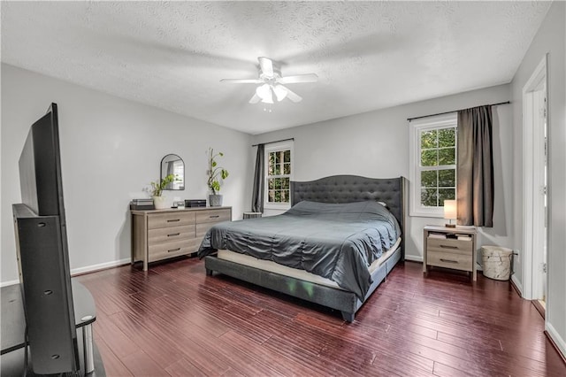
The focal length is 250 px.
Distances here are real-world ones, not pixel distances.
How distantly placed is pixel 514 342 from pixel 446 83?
2.97m

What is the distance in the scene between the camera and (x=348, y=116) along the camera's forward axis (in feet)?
15.3

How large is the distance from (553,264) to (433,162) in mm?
2288

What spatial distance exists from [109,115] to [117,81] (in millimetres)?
645

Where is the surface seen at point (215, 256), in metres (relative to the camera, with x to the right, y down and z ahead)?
(-0.90, 0.90, 3.29)

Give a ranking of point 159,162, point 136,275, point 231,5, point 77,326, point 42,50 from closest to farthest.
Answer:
point 77,326 < point 231,5 < point 42,50 < point 136,275 < point 159,162

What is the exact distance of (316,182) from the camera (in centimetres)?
496

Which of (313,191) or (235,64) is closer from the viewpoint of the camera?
(235,64)

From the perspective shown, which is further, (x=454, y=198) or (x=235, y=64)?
(x=454, y=198)

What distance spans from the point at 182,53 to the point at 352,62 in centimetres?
181

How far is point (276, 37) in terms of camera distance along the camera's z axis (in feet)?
7.49

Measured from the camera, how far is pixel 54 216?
26.5 inches

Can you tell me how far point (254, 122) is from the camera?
201 inches

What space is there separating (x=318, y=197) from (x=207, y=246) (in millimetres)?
2433

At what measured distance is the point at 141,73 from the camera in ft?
9.95

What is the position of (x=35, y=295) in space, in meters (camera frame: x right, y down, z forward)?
(-0.67, 0.29, 0.67)

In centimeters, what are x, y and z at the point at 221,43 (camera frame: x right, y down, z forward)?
(-59, -138, 238)

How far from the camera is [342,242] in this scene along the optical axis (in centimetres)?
223

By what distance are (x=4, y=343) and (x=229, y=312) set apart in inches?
65.3

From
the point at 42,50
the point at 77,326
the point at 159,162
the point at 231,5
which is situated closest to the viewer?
the point at 77,326

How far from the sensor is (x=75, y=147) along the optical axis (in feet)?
10.9

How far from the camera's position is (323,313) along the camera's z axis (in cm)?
228

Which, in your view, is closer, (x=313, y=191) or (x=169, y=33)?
(x=169, y=33)
